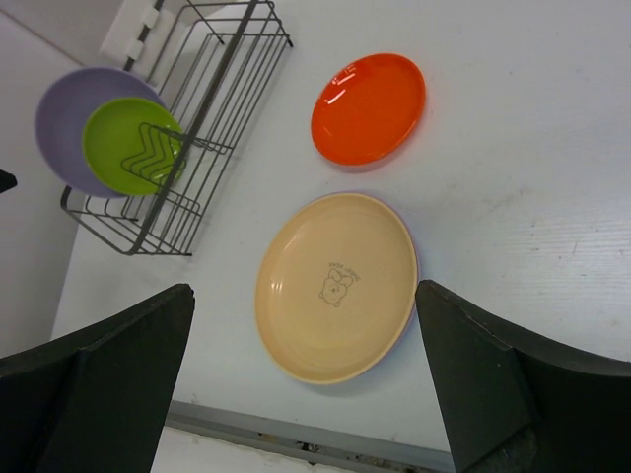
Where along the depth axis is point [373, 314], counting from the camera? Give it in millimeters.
385 mm, roughly.

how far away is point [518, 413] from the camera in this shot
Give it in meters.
Its depth is about 0.074 m.

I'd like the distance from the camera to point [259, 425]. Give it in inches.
Approximately 17.6 in.

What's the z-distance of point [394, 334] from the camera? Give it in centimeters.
Approximately 34.9 cm.

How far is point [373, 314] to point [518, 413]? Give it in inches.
Around 12.4 in, point to point.

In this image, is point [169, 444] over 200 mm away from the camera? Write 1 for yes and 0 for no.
1

